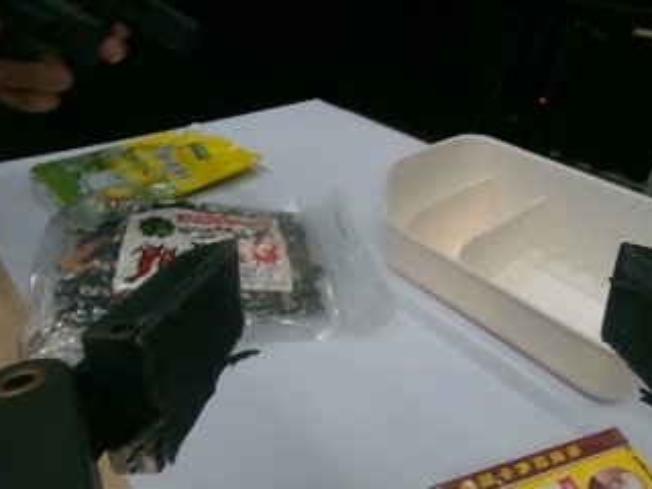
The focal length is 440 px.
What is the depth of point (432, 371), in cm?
30.4
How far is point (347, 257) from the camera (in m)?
0.402
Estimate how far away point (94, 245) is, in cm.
31.3
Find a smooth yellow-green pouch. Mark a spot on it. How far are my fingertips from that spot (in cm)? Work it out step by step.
Where the fingertips would meet: pixel (413, 269), depth ≈ 11.2 cm
Smooth yellow-green pouch: pixel (145, 161), depth ≈ 47.4 cm
Ahead = object depth − fingertip depth = 47.4 − 11.2 = 36.2 cm
Right of the fingertips ≈ -25.9 cm
Down from the fingertips ≈ -9.4 cm
Distance = √(ahead² + right² + down²) = √(36.2² + (-25.9)² + (-9.4)²) = 45.5 cm
